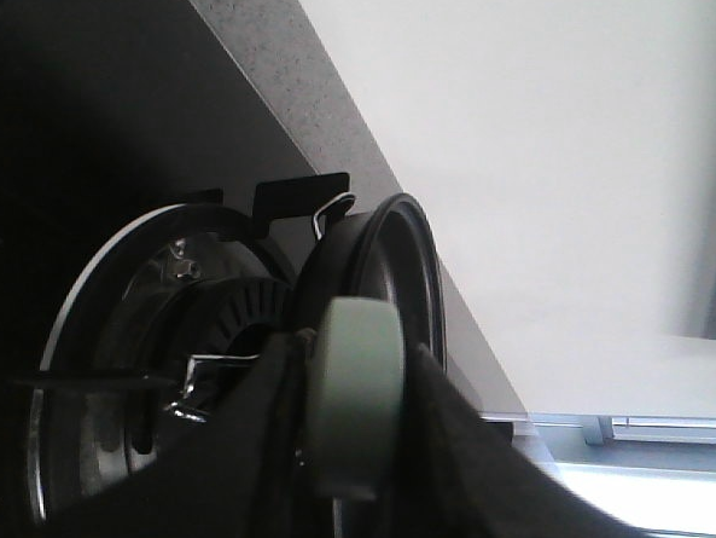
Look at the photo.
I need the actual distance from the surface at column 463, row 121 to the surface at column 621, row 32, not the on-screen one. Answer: 13.0 cm
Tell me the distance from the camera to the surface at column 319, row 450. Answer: 10.0 cm
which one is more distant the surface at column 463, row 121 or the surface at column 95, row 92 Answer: the surface at column 463, row 121
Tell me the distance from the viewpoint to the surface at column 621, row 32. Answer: 37.4 cm
